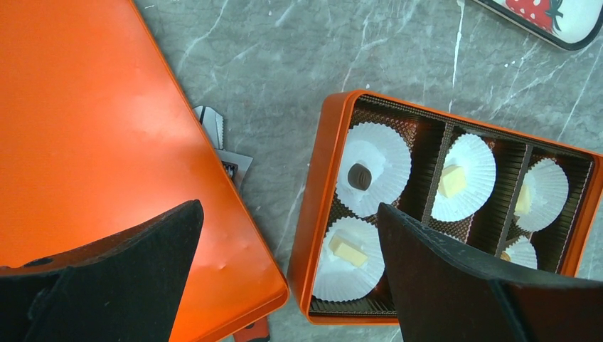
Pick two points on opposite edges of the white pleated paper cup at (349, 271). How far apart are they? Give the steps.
Physical size ≈ 7.8 cm
Edges: (343, 300), (361, 221)
Size in the image = √((361 - 343)² + (300 - 221)²) = 81 px
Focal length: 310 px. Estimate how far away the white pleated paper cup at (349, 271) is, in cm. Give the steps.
Depth = focal length × physical size / size in the image = 310 × 7.8 / 81 = 29.9 cm
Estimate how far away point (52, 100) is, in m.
0.222
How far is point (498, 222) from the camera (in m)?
0.325
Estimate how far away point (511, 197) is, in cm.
31.6
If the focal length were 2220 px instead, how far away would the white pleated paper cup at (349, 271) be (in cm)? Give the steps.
Depth = focal length × physical size / size in the image = 2220 × 7.8 / 81 = 213.8 cm
